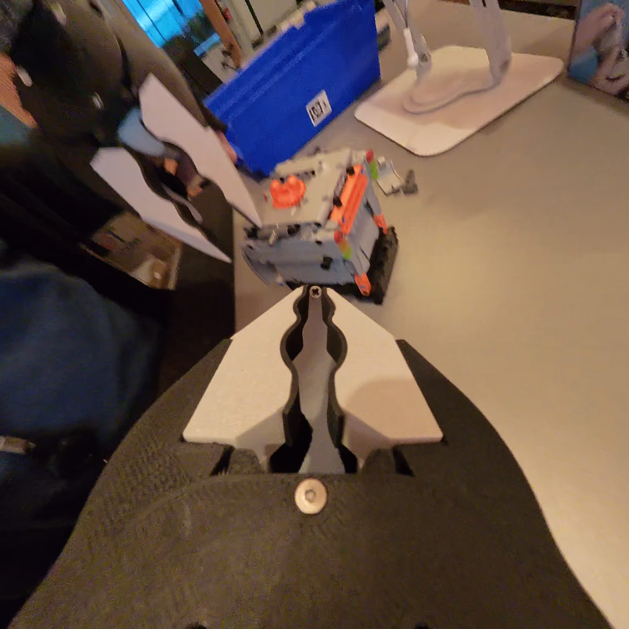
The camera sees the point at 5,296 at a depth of 18.5 cm.
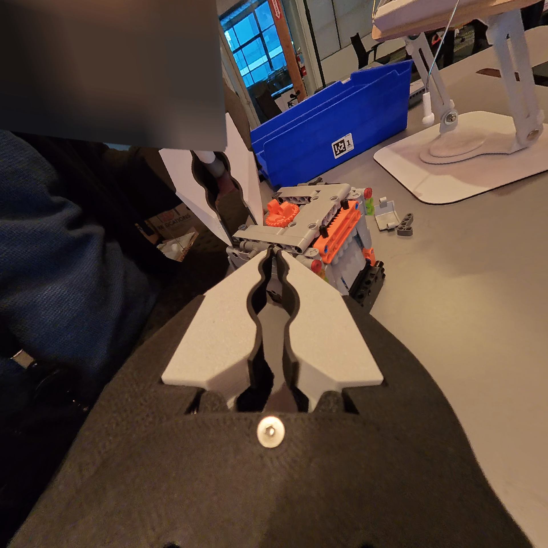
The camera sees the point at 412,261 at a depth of 22.8 cm.
